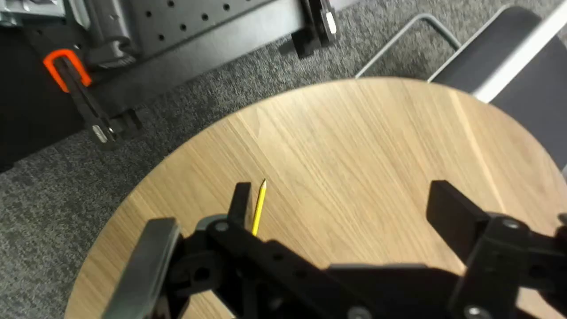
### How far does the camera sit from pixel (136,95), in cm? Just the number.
33

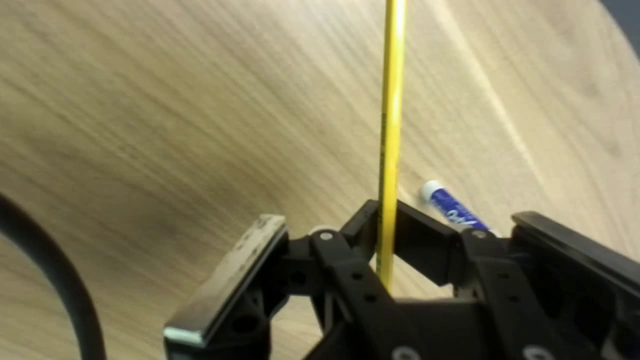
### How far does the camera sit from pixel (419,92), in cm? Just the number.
28

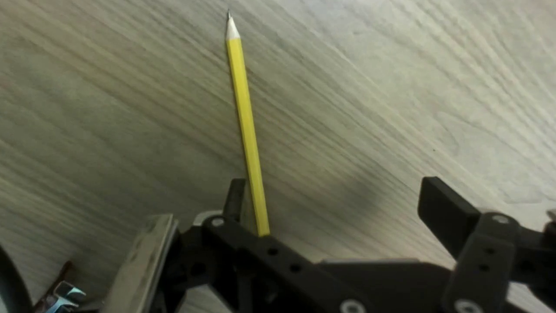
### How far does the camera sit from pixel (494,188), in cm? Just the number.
22

